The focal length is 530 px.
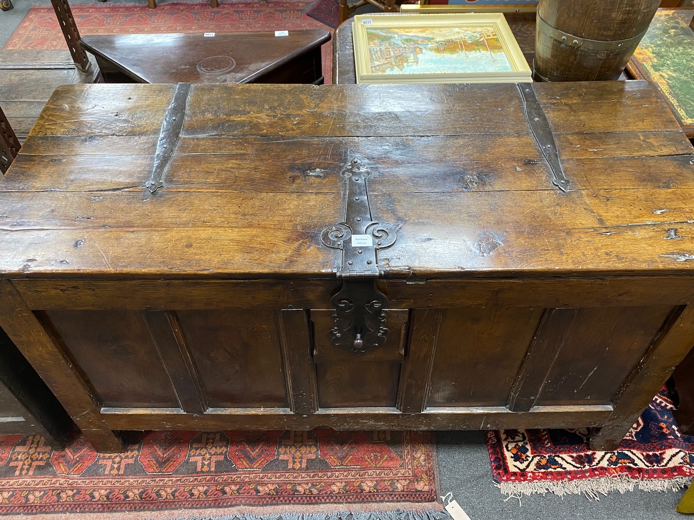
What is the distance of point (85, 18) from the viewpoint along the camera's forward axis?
3.32m

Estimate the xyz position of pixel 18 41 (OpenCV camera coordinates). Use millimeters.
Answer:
(-1921, -1277, 3118)

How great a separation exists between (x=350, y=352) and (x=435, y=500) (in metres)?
0.57

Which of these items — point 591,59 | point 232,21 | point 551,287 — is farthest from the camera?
point 232,21

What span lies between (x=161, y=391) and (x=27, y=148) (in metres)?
0.65

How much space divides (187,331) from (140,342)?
12cm

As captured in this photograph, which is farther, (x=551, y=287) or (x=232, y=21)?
(x=232, y=21)

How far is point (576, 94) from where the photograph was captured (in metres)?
1.36

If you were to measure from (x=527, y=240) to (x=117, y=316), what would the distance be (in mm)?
863

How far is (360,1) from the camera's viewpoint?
11.1ft

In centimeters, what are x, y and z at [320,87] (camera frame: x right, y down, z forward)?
(-7, -46, 142)

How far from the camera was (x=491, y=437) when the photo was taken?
157 cm

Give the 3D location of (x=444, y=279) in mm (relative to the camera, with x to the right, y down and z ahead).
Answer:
(189, 39, 1030)

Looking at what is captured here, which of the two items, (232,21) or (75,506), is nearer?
(75,506)

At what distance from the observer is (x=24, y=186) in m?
1.13

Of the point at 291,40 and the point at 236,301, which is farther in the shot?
the point at 291,40

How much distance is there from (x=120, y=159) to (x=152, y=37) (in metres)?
1.15

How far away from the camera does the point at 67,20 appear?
193cm

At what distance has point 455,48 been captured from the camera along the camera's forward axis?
5.38 ft

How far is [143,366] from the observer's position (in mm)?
1263

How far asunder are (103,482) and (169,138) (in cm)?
98

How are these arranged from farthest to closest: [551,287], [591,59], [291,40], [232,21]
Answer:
[232,21] → [291,40] → [591,59] → [551,287]

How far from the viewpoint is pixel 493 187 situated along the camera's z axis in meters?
1.15
